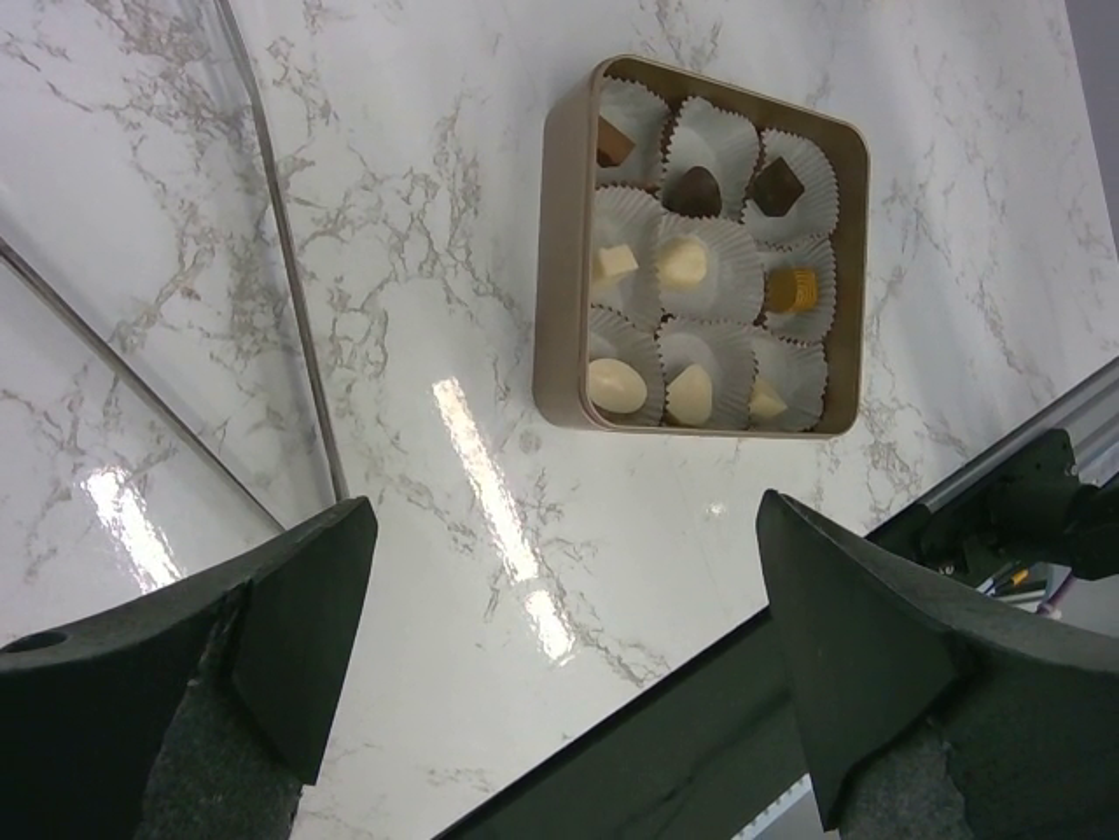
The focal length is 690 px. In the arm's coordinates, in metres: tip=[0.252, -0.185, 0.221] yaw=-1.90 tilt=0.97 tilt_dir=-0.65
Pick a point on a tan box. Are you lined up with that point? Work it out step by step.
Tan box: pixel (572, 121)
Spot straight below the gripper: (390, 469)
Offset right in the image ~ 0.081 m
Offset up in the image ~ 0.174 m
Image right, in the arm's axes = (cos(yaw), sin(yaw)) = (cos(-1.90), sin(-1.90)) = (-0.323, -0.946)
Image up, in the arm's axes = (-sin(yaw), cos(yaw)) = (0.946, -0.323)
Move = offset right * image right + offset up * image up = 0.081 * (-0.323, -0.946) + 0.174 * (0.946, -0.323) = (0.138, -0.133) m
Target = tip + move = (0.252, -0.185) + (0.138, -0.133) = (0.390, -0.318) m
Length of the move = sqrt(0.138**2 + (-0.133)**2) = 0.192 m
Lined up (within 0.02 m)? 0.192 >= 0.02, so no
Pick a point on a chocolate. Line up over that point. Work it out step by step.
Chocolate: pixel (693, 196)
Spot straight below the gripper: (390, 469)
Offset right in the image ~ 0.163 m
Offset up in the image ~ 0.152 m
Image right, in the arm's axes = (cos(yaw), sin(yaw)) = (cos(-1.90), sin(-1.90)) = (-0.323, -0.946)
Image up, in the arm's axes = (-sin(yaw), cos(yaw)) = (0.946, -0.323)
Move = offset right * image right + offset up * image up = 0.163 * (-0.323, -0.946) + 0.152 * (0.946, -0.323) = (0.091, -0.203) m
Target = tip + move = (0.252, -0.185) + (0.091, -0.203) = (0.343, -0.388) m
Length of the move = sqrt(0.091**2 + (-0.203)**2) = 0.222 m
Lined up to begin with (within 0.02 m)? 0.222 >= 0.02, so no
